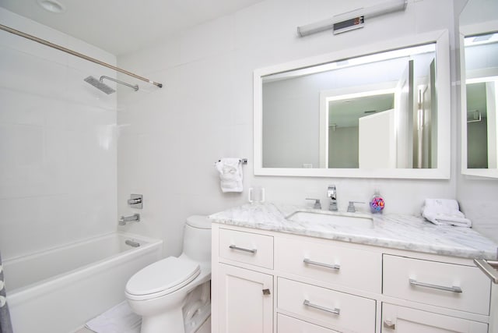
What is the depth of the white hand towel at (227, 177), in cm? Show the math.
Opposite edges: (229, 157), (229, 192)
Actual size ≈ 26.1 cm
Size in pixels = 192 - 157 = 35 px
Focal length ≈ 210 px
Depth = focal length * actual size / size in pixels = 210 * 26.1 / 35 = 156.6 cm
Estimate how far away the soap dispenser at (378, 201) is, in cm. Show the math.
Opposite edges: (376, 190), (376, 213)
Actual size ≈ 13.0 cm
Size in pixels = 213 - 190 = 23 px
Depth = focal length * actual size / size in pixels = 210 * 13.0 / 23 = 118.7 cm
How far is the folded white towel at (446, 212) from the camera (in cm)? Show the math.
Opposite edges: (422, 216), (470, 220)
Actual size ≈ 23.4 cm
Size in pixels = sqrt((470 - 422)^2 + (220 - 216)^2) = 48 px
Depth = focal length * actual size / size in pixels = 210 * 23.4 / 48 = 102.4 cm
